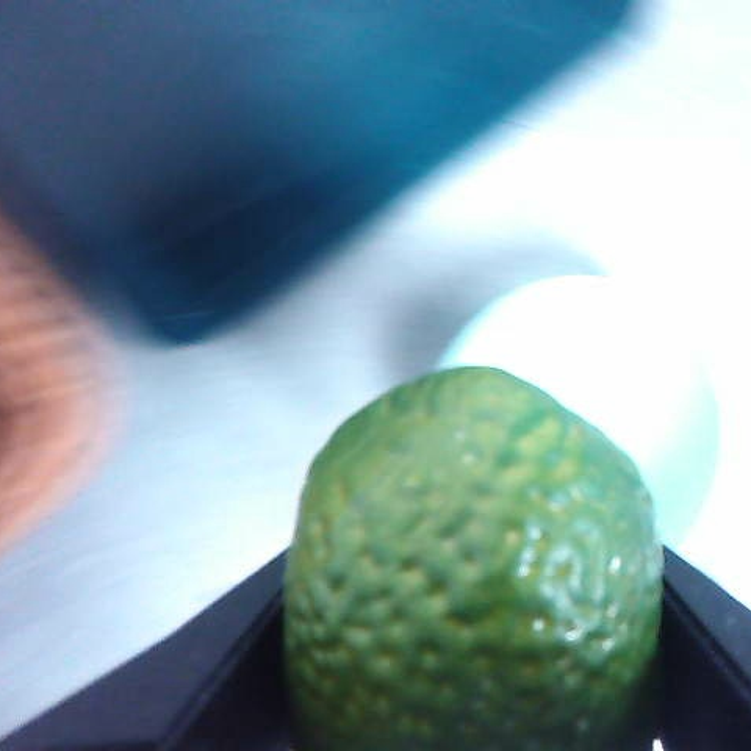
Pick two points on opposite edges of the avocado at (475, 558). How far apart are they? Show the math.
Real size ≈ 4.8 cm
Endpoints: (288, 558), (662, 558)
Apparent size = 662 - 288 = 374 px
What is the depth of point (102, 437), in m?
0.272
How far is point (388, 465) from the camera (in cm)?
8.1
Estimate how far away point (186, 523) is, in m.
0.279
